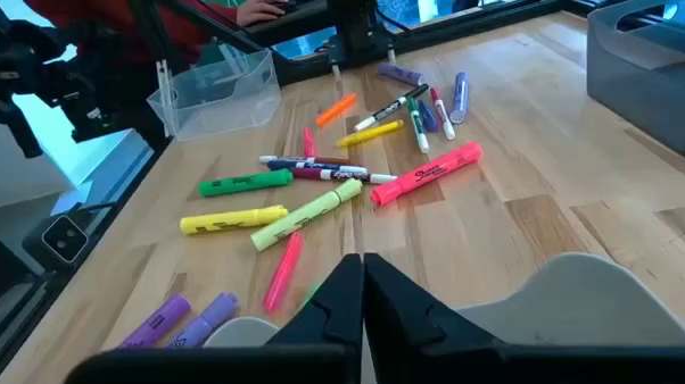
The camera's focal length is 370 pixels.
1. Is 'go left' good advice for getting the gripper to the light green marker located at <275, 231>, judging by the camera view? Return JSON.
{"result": "yes"}
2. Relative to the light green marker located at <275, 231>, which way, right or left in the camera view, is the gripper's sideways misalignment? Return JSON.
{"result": "right"}
